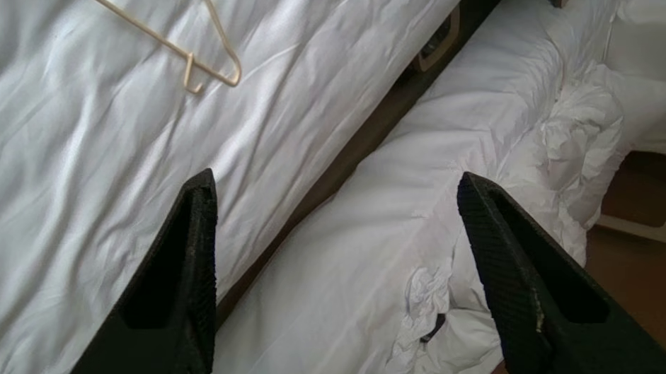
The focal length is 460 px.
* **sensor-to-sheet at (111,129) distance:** 14.4 inches
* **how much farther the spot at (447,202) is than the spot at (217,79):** 27.7 inches
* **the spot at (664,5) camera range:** 59.7 inches
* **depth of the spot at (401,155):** 48.0 inches
